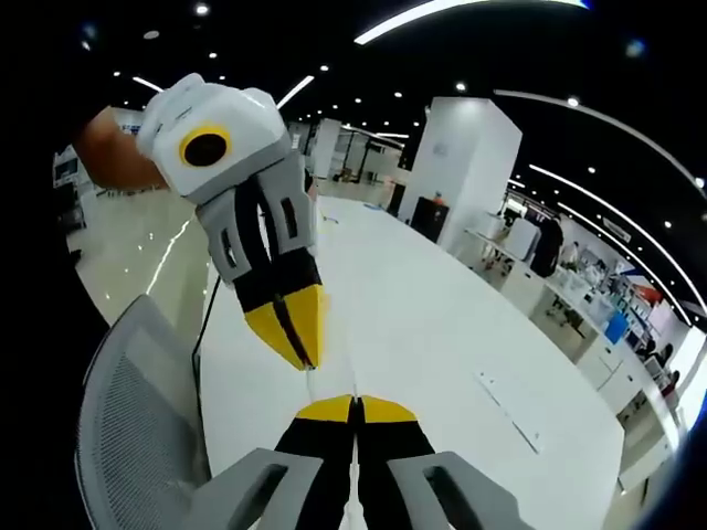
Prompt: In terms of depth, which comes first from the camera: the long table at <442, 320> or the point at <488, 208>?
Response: the long table at <442, 320>

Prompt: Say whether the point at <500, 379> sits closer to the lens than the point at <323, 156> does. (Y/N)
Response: Y

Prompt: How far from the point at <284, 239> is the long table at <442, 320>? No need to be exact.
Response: 64 centimeters

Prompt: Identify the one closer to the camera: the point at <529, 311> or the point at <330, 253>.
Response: the point at <330, 253>

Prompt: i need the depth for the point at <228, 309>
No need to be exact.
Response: 48 centimeters

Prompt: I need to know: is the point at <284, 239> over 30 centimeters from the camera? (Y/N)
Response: N

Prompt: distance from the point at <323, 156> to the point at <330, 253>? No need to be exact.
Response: 593 centimeters

